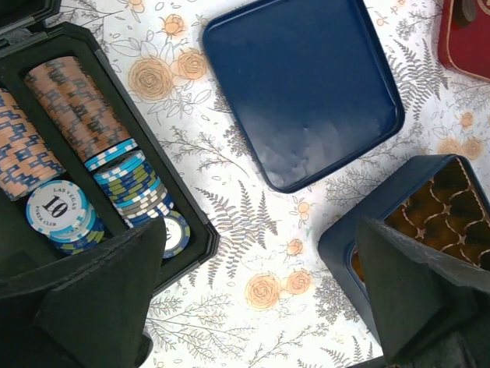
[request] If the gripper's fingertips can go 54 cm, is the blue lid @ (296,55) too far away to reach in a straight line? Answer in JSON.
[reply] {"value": false}
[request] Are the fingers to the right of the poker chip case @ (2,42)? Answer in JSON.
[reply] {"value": true}
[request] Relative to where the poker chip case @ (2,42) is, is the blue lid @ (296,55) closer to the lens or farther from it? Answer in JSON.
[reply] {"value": "farther"}
